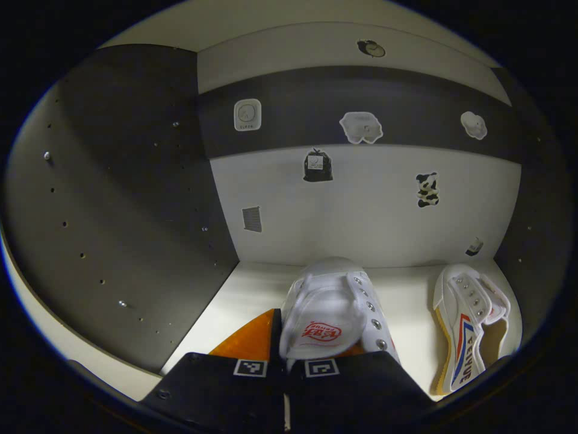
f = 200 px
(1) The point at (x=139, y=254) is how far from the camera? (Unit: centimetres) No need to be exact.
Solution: About 14 cm
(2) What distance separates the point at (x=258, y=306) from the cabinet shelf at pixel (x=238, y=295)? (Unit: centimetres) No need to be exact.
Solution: About 4 cm
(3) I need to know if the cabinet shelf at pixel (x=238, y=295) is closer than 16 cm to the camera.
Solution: No
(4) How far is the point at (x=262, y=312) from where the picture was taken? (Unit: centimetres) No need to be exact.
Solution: About 24 cm
